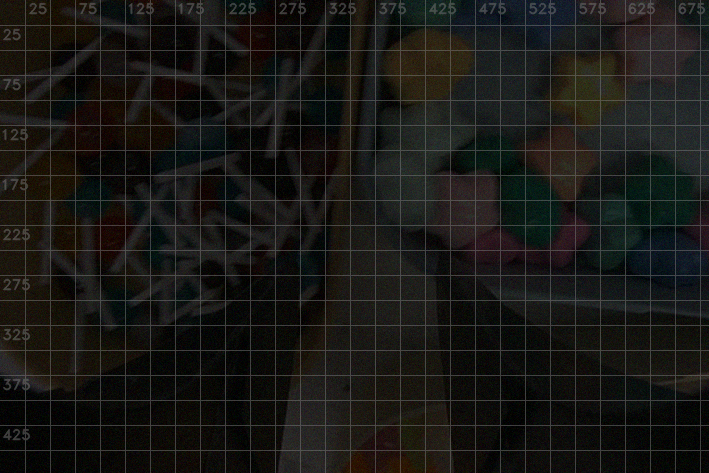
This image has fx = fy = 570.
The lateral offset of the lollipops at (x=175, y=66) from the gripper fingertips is 5.4 cm to the left.
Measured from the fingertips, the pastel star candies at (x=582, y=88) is 8.4 cm away.
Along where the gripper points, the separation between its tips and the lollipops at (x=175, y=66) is 5.2 cm.
